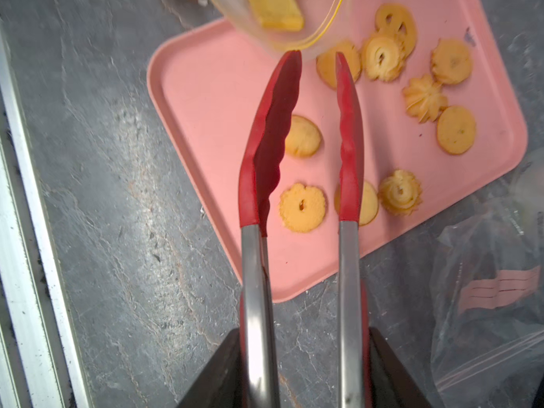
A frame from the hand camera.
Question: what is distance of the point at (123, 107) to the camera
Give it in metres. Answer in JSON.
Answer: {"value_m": 0.232}

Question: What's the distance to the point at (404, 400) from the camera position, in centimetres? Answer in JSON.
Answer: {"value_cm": 6.3}

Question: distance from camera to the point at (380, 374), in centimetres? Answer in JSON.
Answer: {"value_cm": 7.0}

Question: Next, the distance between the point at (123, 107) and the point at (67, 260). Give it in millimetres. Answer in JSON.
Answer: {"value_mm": 123}

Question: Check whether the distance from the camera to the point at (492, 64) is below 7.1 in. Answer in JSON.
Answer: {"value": false}

